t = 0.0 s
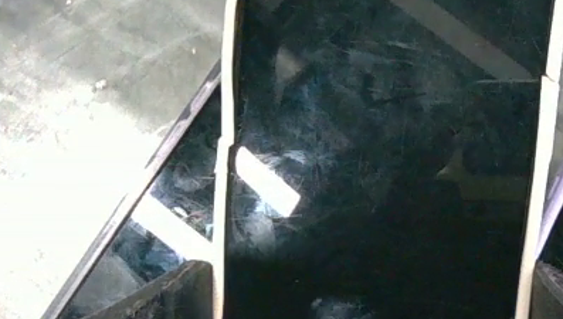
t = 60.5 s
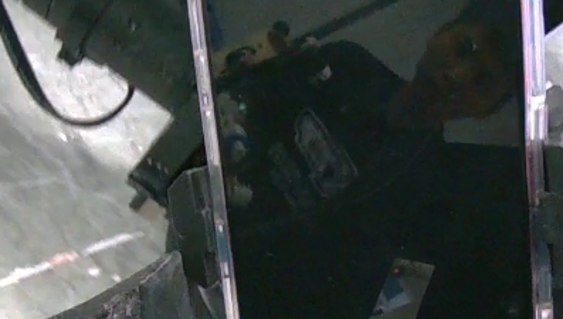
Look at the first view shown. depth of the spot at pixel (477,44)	5.1in
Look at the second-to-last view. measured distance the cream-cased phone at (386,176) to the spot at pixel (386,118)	0.5in
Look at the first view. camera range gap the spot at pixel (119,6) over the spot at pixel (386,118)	1.5in
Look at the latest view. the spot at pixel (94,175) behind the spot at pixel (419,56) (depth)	6.3in
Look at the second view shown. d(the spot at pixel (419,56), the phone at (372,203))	1.2in
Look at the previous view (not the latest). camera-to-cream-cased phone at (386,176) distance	5.4in
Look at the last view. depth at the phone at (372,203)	4.9in
